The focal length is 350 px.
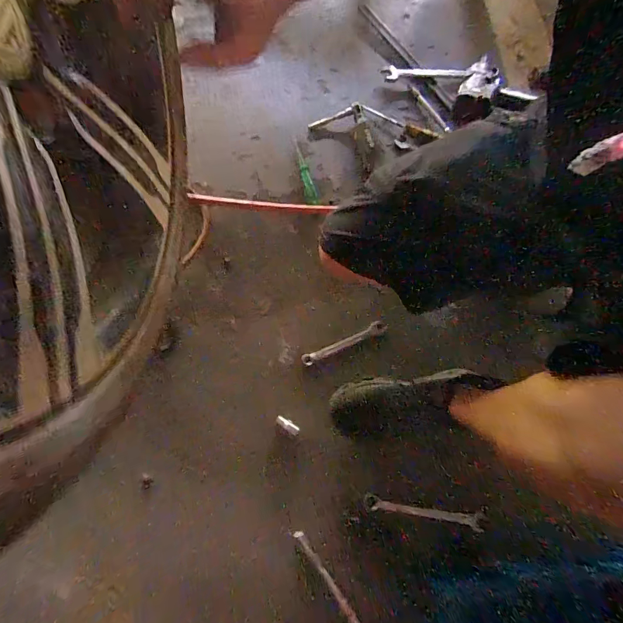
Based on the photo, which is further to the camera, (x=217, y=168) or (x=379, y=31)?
(x=379, y=31)

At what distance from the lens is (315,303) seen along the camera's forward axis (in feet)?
2.080

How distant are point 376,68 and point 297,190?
14.48 inches

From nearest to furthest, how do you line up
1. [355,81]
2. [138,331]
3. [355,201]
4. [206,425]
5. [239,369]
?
1. [138,331]
2. [206,425]
3. [239,369]
4. [355,201]
5. [355,81]

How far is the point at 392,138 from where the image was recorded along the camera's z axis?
2.527 ft

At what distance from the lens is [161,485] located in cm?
46.7

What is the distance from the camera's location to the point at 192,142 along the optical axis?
2.395ft

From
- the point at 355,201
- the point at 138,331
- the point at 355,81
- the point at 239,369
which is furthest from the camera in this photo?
the point at 355,81

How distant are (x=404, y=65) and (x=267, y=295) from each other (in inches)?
25.05

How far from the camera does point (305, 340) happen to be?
0.621 m

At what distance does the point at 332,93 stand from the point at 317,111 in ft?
0.190

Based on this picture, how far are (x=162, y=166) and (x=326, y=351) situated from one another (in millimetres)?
380

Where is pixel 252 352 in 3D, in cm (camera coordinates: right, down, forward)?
(-10.4, 7.2, 60.5)

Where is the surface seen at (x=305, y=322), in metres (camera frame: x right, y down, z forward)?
(-0.010, 0.021, 0.629)

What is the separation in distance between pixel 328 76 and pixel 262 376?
2.315ft

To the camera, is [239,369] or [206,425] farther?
[239,369]

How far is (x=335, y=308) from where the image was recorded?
63.4 centimetres

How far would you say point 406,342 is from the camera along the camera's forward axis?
0.610 meters

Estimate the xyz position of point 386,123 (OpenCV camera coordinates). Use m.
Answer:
(0.169, -0.423, 0.775)

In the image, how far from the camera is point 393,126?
30.32 inches

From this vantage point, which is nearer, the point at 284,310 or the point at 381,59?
the point at 284,310

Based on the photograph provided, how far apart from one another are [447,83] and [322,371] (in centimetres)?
71.1

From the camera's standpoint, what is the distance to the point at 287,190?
72.2 cm
